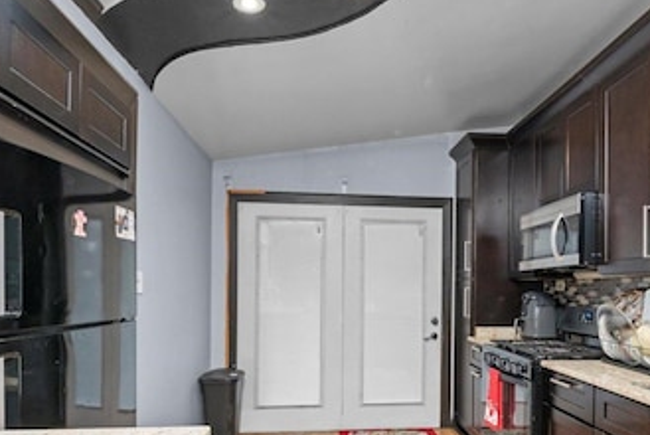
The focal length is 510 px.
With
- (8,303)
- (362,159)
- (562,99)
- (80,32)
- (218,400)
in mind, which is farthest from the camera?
(362,159)

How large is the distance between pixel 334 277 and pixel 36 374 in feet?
9.67

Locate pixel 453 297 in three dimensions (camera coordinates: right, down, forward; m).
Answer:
(1.14, 0.71, 4.29)

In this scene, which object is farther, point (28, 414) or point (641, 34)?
point (641, 34)

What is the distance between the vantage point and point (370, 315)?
436 cm

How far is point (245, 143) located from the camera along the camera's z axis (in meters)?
4.11

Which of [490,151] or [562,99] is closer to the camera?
[562,99]

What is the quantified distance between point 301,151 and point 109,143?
2.38 m

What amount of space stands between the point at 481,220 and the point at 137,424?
2.65 metres

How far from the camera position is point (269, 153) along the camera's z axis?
14.7ft

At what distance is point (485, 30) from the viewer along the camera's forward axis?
2.50 metres

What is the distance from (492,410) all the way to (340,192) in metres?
2.25

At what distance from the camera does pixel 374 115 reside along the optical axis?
12.2 feet

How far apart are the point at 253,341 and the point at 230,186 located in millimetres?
1327

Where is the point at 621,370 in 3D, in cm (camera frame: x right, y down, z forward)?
(141, 73, 221)

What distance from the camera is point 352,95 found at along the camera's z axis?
329 cm

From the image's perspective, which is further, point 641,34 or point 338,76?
point 338,76

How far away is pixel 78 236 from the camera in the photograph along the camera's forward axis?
1896 millimetres

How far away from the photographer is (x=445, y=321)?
431cm

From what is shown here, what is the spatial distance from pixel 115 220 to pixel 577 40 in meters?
2.41

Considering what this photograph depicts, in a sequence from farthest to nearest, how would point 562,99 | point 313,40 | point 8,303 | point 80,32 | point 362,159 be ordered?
point 362,159 → point 562,99 → point 313,40 → point 80,32 → point 8,303

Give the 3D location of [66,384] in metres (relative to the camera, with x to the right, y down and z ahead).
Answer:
(-0.85, 0.57, 1.76)

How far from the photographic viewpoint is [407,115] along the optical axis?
375 centimetres
